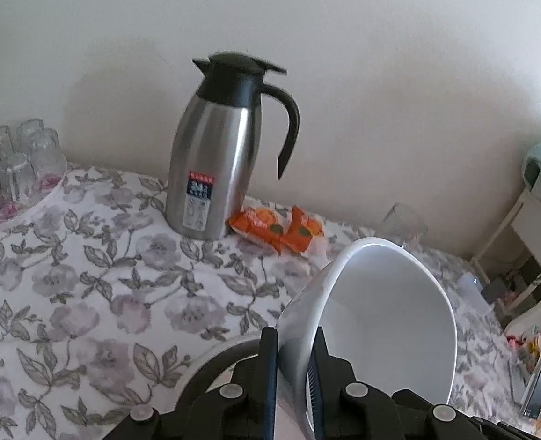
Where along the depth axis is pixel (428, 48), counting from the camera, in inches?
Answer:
16.2 in
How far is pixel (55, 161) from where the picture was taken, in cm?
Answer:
42.9 cm
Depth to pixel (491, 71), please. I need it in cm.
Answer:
41.7 cm
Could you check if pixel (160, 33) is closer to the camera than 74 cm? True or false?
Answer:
True
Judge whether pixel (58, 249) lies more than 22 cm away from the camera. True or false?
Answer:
True
